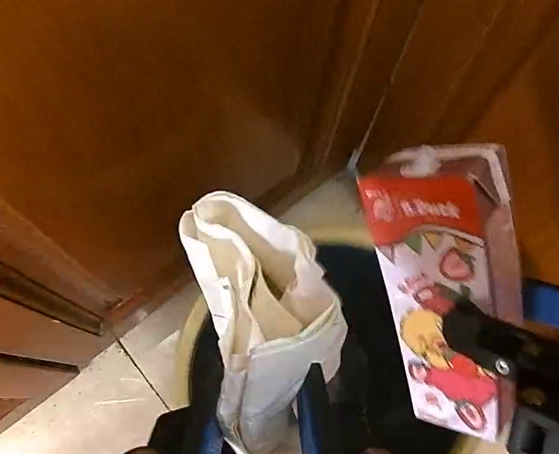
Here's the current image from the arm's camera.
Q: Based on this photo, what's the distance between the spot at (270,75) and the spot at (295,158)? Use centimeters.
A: 15.3 centimeters
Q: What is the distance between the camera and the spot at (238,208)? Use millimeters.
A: 134 millimeters, roughly.
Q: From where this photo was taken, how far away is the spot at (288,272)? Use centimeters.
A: I'd say 13.1 centimeters.
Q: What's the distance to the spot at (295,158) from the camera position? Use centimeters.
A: Somewhere near 38.7 centimeters.
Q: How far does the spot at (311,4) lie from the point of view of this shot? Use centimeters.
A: Approximately 20.2 centimeters.
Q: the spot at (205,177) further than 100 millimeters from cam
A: Yep
